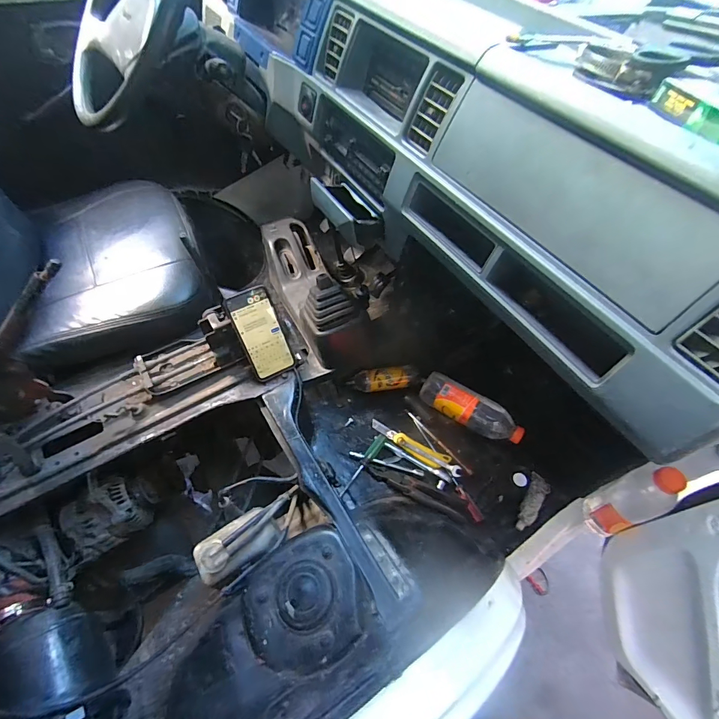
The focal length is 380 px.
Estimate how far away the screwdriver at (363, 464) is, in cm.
84.5
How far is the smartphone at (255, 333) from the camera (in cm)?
70.1
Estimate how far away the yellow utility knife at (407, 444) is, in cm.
88.6
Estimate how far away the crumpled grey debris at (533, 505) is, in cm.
82.3
